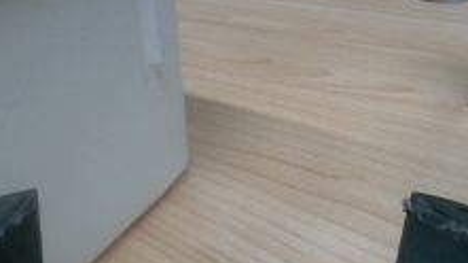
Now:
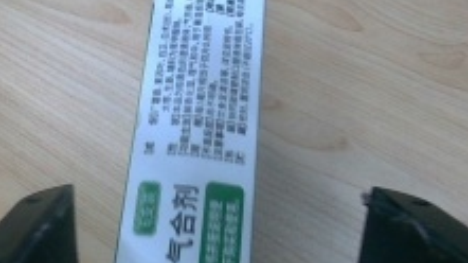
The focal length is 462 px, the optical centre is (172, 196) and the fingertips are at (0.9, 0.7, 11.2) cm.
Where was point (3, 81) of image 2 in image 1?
[321, 126]
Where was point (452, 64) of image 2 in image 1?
out of view
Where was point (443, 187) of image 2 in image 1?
out of view
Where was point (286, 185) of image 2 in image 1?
out of view
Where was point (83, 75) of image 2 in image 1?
[392, 119]
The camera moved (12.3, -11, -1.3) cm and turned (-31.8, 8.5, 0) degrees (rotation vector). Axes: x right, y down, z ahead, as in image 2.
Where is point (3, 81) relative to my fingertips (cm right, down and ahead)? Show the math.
Match in image 1: (321, 126)
Lens distortion: small
Corrected for the turn = (321, 126) rotated by (31.8, -8.5, 0) degrees = (278, -187)
Parallax in x = 278 - 3 = 275 px
Pixels from centre = 278 - 172 = 106 px
Depth = (focal length · move right - pixels from centre · move ahead) / parallax = (462 · 12.3 - 106 · (-1.3)) / 275 = (5682.6 - (-137.8)) / 275 = 5820.4 / 275 = 21.2 cm
Right of the camera = (x - centre x) · depth / focal length = (3 - 172) · 21.2 / 462 = -7.8 cm
Down from the camera = (y - centre y) · depth / focal length = (81 - 196) · 21.2 / 462 = -5.3 cm
Offset = (right, down, depth) - fingertips = (-7.8, -5.3, 21.2) - (0.9, 0.7, 11.2) = (-8.7, -6.0, 10.0) cm
Would closing now pinch that exact spot? no
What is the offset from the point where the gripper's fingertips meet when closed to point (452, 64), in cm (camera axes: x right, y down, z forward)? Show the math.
Match in image 1: out of view, so can't triangulate
Estimated depth ≈ 21.2 cm
Right of the camera = (x - centre x) · depth / focal length = (452 - 172) · 21.2 / 462 = 12.8 cm
Down from the camera = (y - centre y) · depth / focal length = (64 - 196) · 21.2 / 462 = -6.1 cm
Offset = (right, down, depth) - fingertips = (12.8, -6.1, 21.2) - (0.9, 0.7, 11.2) = (11.9, -6.8, 10.0) cm
Would closing now pinch that exact spot? no
